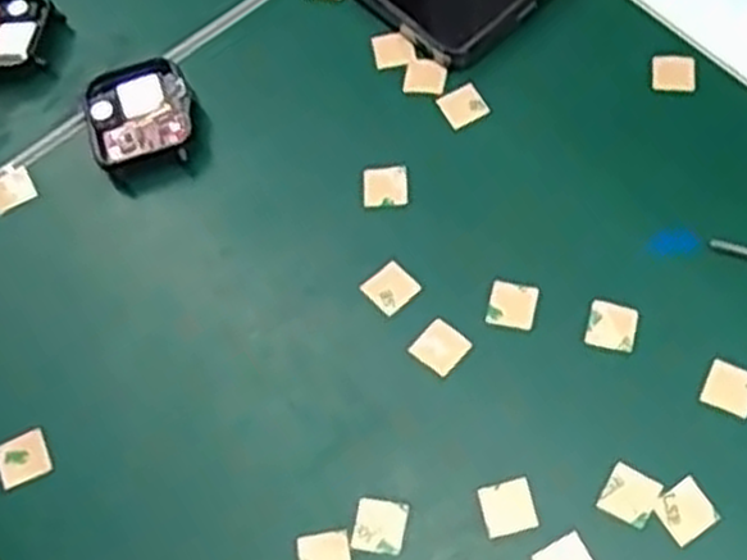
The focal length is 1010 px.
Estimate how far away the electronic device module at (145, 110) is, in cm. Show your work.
Endpoints: (112, 70), (112, 178)
True size ≈ 4.0 cm
Apparent size = 178 - 70 = 108 px
Depth = focal length × true size / apparent size = 1010 × 4.0 / 108 = 37.4 cm
